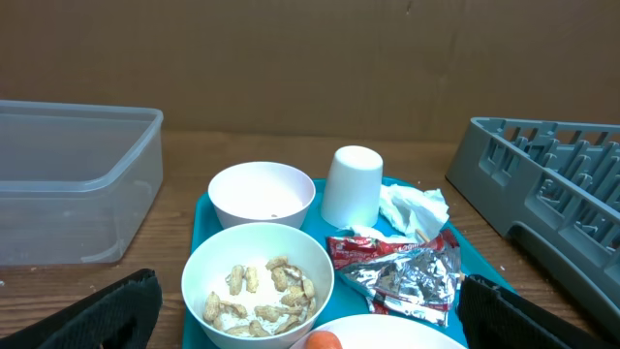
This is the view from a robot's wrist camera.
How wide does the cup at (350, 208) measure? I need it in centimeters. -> About 6.3 centimeters, judging by the image.
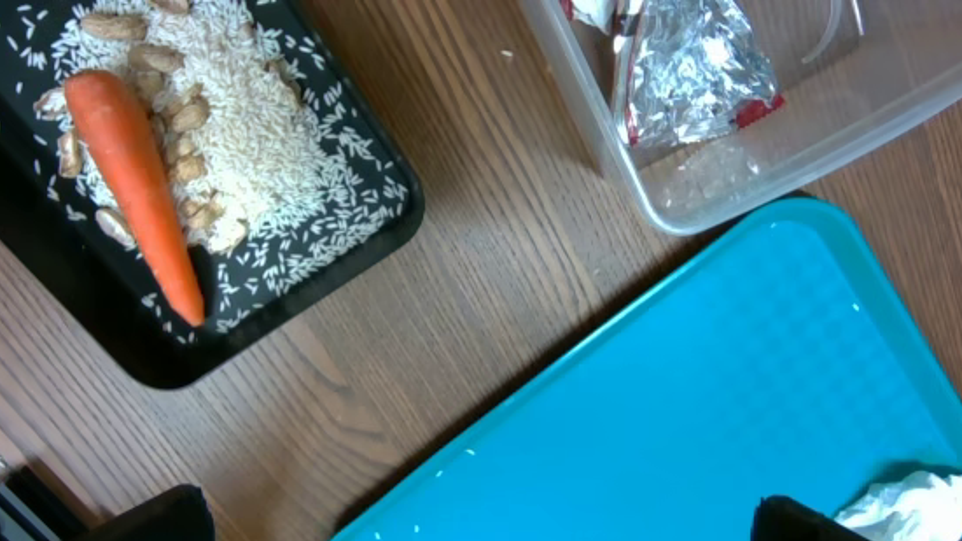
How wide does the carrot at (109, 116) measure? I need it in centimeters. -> About 2.6 centimeters, judging by the image.
